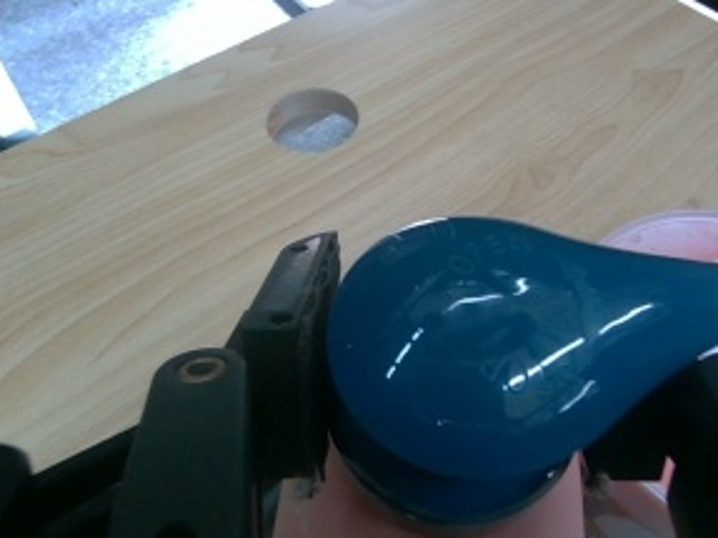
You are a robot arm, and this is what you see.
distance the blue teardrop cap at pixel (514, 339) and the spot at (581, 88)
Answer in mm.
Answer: Somewhere around 273 mm.
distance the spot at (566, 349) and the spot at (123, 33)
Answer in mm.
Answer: Somewhere around 1557 mm.
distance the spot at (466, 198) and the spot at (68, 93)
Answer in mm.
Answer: Somewhere around 1275 mm.
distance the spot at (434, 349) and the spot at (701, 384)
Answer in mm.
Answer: Somewhere around 35 mm.
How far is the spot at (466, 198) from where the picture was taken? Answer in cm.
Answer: The depth is 26.0 cm.
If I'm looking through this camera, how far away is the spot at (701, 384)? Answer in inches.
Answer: Its depth is about 2.7 in.
